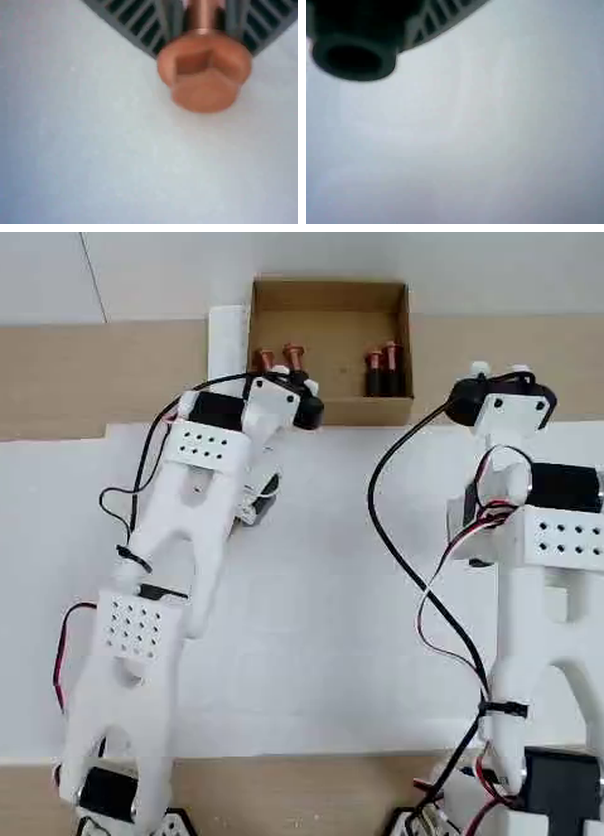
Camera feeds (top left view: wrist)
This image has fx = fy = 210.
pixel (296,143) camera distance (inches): 5.9
